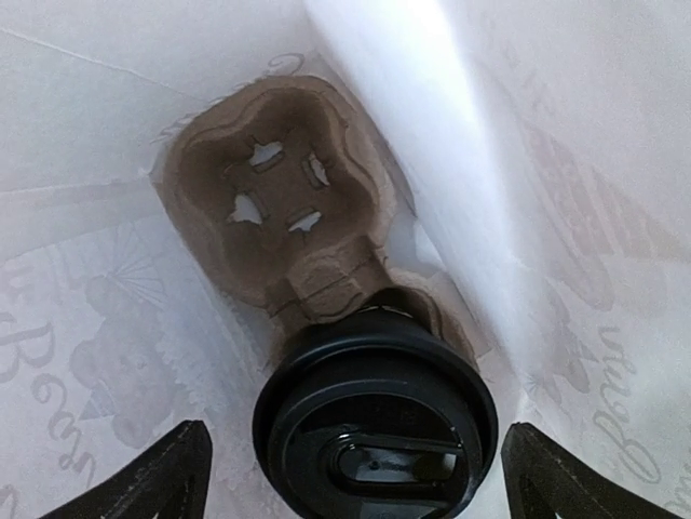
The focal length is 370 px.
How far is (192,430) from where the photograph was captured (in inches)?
3.63

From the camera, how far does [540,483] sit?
7.5cm

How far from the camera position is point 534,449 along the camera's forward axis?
79 mm

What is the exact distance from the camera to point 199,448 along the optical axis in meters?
0.094

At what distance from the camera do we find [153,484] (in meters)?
0.066
